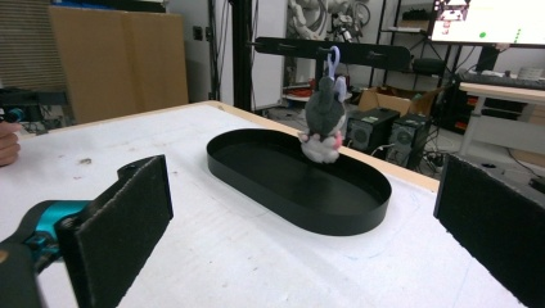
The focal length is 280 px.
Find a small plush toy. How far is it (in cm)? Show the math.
Position in the image: (320, 139)
Edge pixels: (316, 162), (334, 46)
Size in pixels = √((334 − 316)² + (162 − 46)²) = 117 px
Actual size ≈ 15.4 cm
Depth = focal length × actual size / size in pixels = 280 × 15.4 / 117 = 36.9 cm
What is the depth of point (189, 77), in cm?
244.1
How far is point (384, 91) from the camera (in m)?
2.779
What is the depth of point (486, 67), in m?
1.466
